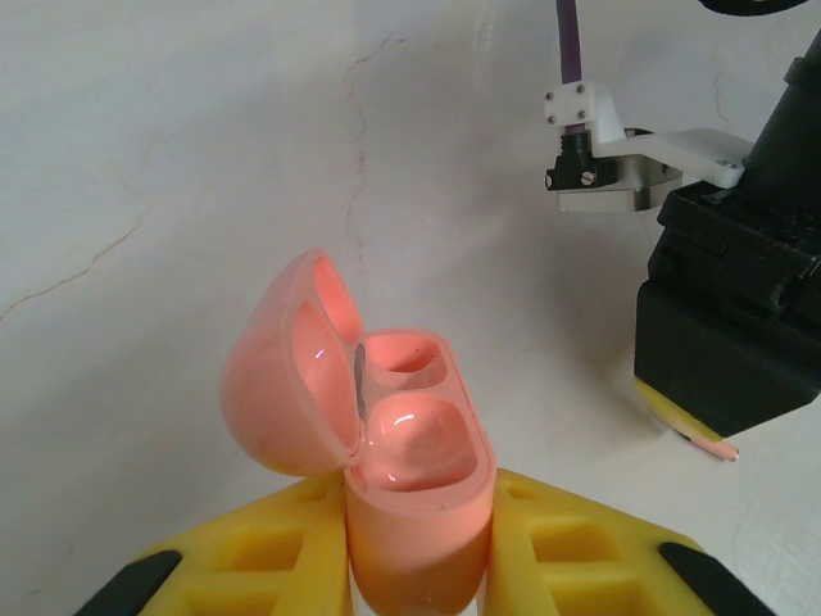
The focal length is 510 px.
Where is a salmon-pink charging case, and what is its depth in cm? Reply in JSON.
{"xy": [289, 371], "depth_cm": 6.2}
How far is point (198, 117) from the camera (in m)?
0.291
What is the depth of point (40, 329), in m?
0.209
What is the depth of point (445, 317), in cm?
23.6
